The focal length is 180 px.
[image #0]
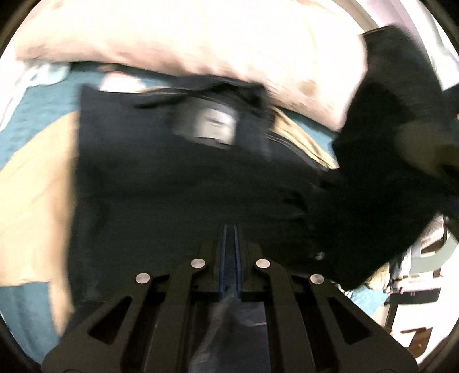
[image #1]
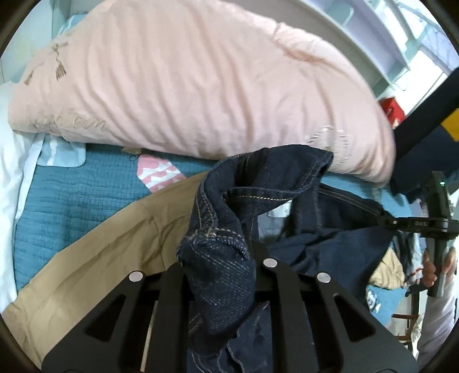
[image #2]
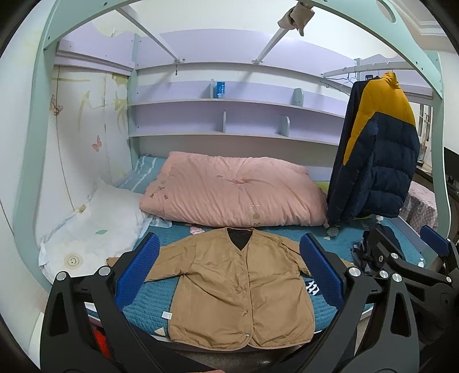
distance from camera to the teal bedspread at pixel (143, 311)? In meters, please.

0.424

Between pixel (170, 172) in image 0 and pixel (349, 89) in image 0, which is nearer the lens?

pixel (170, 172) in image 0

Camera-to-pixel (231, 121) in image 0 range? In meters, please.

0.252

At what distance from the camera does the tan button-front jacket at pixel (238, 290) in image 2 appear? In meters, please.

0.545

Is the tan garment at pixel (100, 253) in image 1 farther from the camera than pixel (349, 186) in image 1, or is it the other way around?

pixel (349, 186) in image 1

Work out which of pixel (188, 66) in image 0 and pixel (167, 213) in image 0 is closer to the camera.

pixel (167, 213) in image 0

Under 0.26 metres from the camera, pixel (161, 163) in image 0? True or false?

True

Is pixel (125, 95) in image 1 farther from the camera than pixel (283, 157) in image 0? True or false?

False

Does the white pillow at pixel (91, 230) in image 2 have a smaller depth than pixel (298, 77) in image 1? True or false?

False

